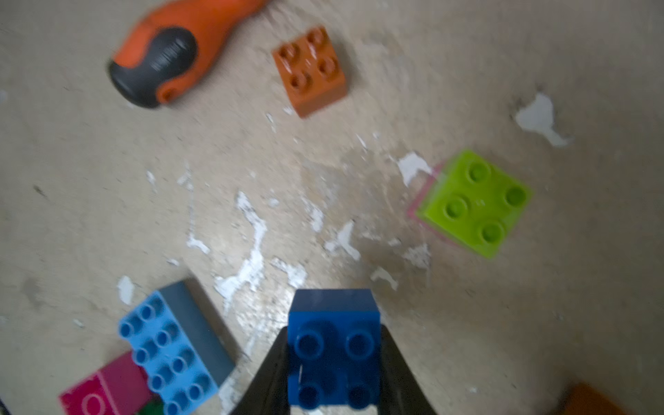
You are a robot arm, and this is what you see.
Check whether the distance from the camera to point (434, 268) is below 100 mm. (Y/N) N.
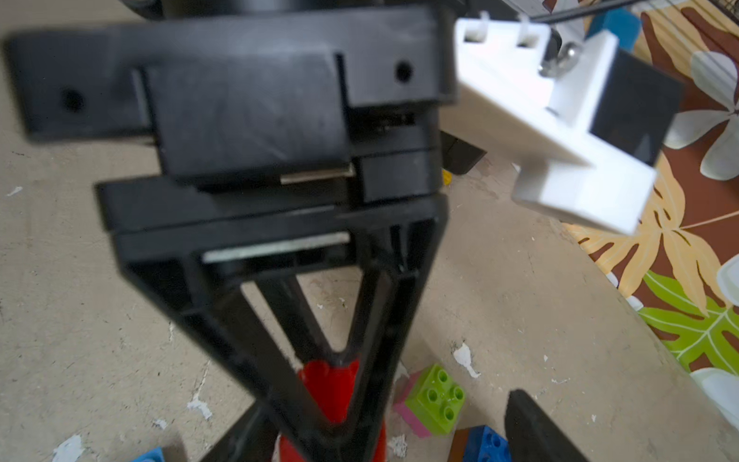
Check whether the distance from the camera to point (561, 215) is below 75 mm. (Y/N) N.
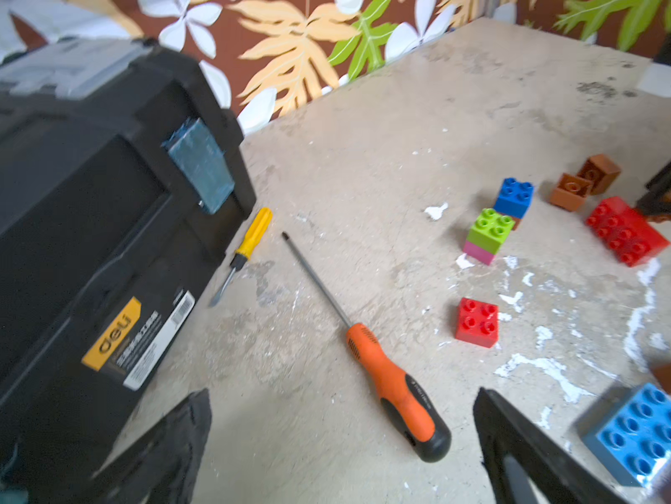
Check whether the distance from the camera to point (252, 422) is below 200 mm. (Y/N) N.
